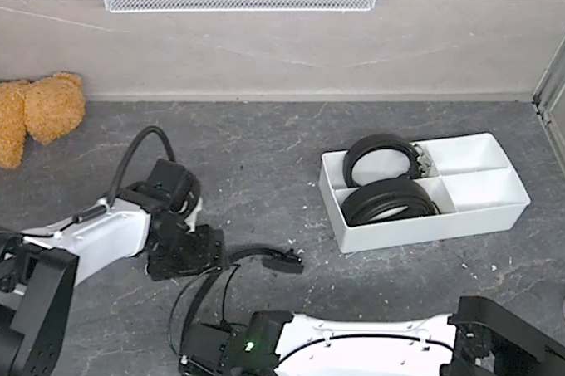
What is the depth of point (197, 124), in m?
1.196
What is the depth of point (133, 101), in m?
1.245
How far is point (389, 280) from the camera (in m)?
0.981
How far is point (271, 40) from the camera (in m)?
1.163
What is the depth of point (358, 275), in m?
0.988
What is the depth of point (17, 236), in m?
0.542
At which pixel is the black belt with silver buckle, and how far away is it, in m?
(372, 143), 1.030 m
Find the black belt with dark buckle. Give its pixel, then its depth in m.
(375, 200), 0.939 m
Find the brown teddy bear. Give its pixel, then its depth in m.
(1, 113), 1.078 m
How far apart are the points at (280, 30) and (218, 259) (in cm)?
48.8
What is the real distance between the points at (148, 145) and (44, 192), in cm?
20.9
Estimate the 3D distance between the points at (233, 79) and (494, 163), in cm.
51.7
